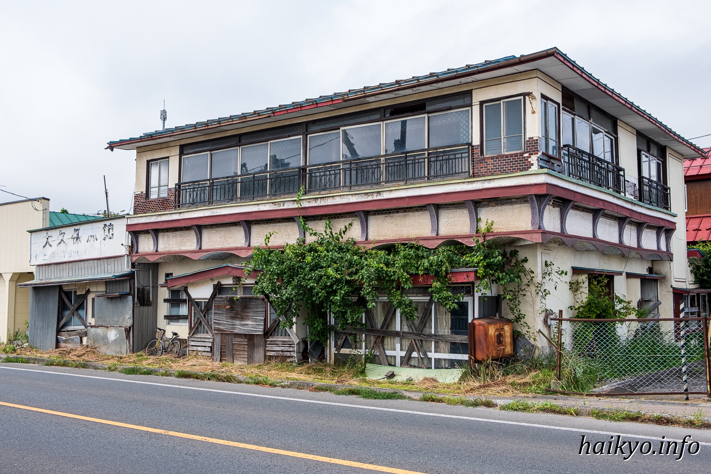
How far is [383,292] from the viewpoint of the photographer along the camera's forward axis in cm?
1441

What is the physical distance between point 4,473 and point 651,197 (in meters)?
18.5

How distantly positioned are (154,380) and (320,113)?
26.9 feet

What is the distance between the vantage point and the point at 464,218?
538 inches

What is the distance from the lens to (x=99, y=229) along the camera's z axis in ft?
67.2

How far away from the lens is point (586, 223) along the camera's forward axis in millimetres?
14477

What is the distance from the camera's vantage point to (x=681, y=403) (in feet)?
32.9

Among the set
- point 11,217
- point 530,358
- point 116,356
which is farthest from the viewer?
point 11,217

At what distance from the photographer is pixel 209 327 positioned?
57.1ft

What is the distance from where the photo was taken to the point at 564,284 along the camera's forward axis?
14.1m

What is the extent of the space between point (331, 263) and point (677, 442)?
8403 millimetres

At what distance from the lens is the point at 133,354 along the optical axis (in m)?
18.3

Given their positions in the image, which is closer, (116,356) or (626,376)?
(626,376)

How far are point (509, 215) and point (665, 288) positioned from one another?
9.38 m

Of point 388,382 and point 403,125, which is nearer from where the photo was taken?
point 388,382

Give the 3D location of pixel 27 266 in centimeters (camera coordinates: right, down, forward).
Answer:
(-1311, 117, 2383)

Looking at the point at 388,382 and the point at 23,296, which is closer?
the point at 388,382

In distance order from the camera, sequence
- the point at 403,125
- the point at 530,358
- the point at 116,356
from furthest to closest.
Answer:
the point at 116,356 > the point at 403,125 > the point at 530,358

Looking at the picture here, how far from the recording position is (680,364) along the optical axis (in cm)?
1485

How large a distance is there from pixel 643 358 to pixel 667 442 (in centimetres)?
737

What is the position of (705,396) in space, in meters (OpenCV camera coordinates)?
(6.16, 2.80, 10.49)

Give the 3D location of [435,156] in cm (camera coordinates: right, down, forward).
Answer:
(196, -196, 1455)

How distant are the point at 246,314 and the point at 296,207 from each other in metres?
3.21
